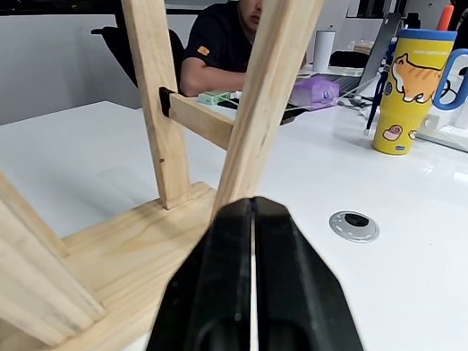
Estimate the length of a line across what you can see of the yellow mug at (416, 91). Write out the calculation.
Physical size ≈ 13.5 cm
Opposite edges: (386, 83), (462, 104)
Size in pixels = √((462 − 386)² + (104 − 83)²) = 79 px
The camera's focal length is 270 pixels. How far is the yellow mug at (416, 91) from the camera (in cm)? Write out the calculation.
Distance from the camera = focal length × physical size ÷ size in pixels = 270 × 13.5 ÷ 79 = 46.1 cm
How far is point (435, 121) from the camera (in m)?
0.556
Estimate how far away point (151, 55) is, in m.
0.236
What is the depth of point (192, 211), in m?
0.312
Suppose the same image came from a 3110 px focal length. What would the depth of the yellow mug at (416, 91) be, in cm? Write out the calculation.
Distance from the camera = focal length × physical size ÷ size in pixels = 3110 × 13.5 ÷ 79 = 531.5 cm
